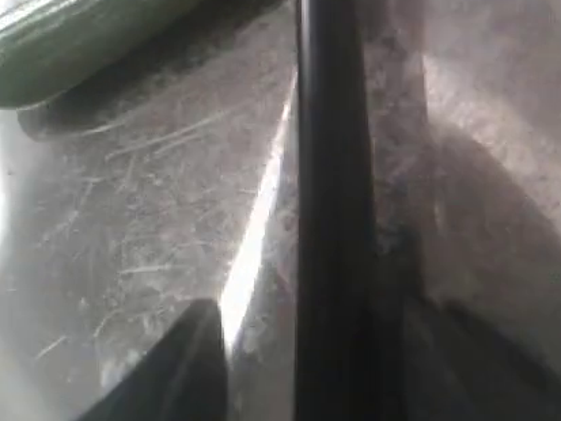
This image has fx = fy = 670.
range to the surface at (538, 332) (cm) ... 11.8
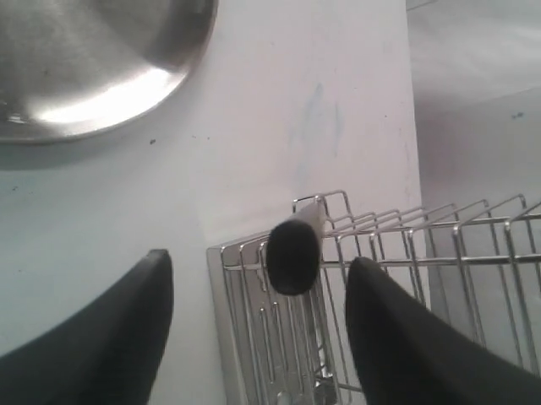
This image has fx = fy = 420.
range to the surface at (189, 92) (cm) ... 28.6
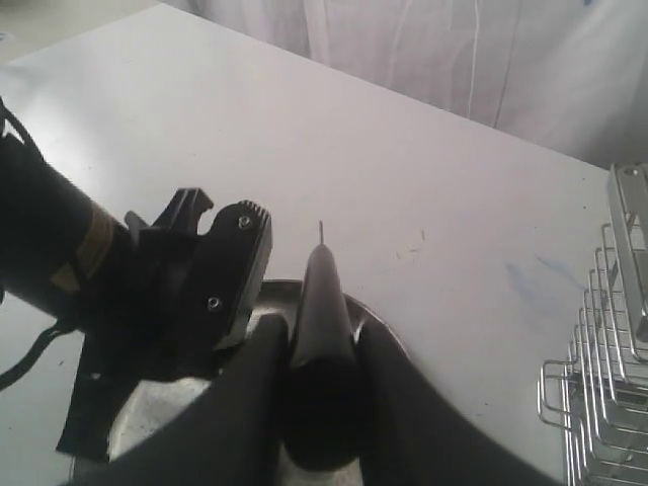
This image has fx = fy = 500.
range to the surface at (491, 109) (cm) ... 72.3
